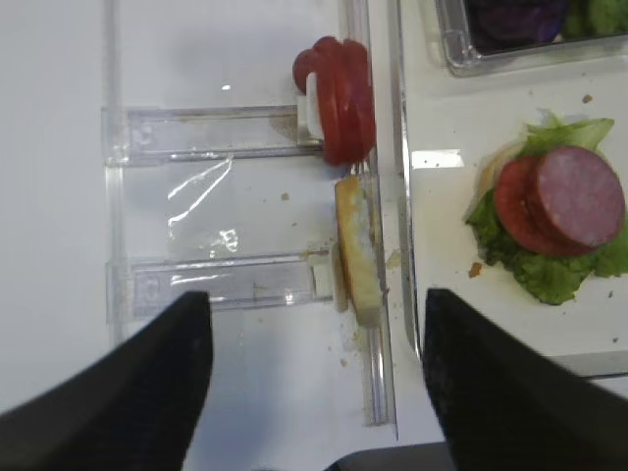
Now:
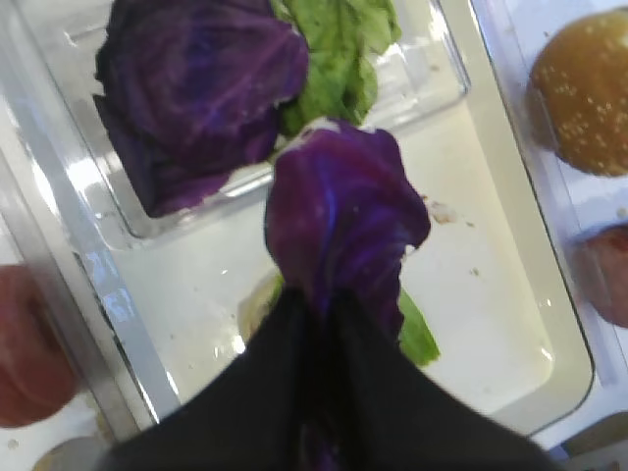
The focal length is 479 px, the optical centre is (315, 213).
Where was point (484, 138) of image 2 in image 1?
out of view
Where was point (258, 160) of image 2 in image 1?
[543, 43]
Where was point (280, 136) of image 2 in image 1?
[561, 35]
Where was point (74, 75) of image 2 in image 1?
out of view
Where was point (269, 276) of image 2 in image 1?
[513, 143]
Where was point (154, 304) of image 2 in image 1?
[421, 129]
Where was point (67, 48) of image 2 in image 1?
out of view
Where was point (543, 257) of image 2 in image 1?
out of view
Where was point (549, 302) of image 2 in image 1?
out of view
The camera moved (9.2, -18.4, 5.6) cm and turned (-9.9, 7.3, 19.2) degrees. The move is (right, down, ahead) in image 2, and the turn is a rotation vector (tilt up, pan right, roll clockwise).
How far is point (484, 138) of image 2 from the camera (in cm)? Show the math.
Match in image 1: out of view, so can't triangulate
Estimated depth: about 30.9 cm
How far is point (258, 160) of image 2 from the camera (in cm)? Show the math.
Match in image 1: (543, 43)
Lens distortion: small
Corrected for the turn = (543, 43) rotated by (9.9, -7.3, -19.2) degrees = (406, -107)
Shift in y = -107 - 160 = -267 px
Pixels from centre = -107 - 213 = -320 px
Depth = (focal length * move down - pixels from centre * move ahead) / shift = (479 * (-18.4) - (-320) * 5.6) / (-267) = (-8813.6 - (-1792)) / (-267) = -7021.6 / (-267) = 26.3 cm
